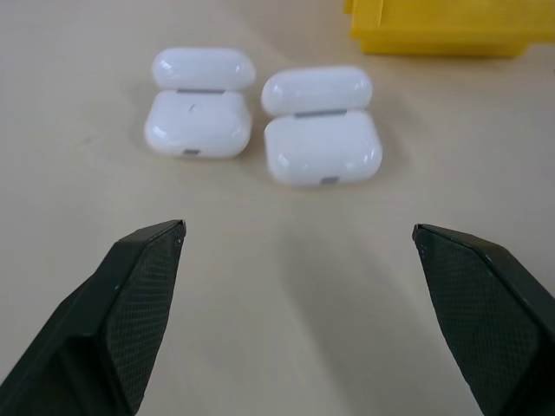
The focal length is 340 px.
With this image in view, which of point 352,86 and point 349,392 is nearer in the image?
point 349,392

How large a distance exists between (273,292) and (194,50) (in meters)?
0.12

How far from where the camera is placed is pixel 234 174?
16.2cm

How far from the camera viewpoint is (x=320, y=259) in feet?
0.44

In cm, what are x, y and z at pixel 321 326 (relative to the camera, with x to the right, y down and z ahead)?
(1.6, 4.1, 12.2)

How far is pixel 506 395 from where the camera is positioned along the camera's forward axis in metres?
0.06

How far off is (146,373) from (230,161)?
0.11m

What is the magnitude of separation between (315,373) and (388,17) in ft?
0.55

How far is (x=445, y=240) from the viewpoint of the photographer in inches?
3.31

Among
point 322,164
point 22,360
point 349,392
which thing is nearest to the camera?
point 22,360

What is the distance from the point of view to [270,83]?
0.16 m

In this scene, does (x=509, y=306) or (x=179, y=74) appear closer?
(x=509, y=306)

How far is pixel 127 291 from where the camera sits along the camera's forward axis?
0.210 feet

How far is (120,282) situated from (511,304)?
72mm

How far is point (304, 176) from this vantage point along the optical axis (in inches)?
5.89

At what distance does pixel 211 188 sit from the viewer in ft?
0.52

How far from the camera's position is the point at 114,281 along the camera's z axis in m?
0.06

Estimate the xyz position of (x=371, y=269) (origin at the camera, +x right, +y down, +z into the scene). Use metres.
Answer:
(0.036, 0.022, 0.130)

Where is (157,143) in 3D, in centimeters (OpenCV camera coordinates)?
(-5.4, -3.1, 15.8)

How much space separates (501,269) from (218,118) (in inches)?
4.88

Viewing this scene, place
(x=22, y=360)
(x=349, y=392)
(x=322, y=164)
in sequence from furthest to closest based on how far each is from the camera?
1. (x=322, y=164)
2. (x=349, y=392)
3. (x=22, y=360)
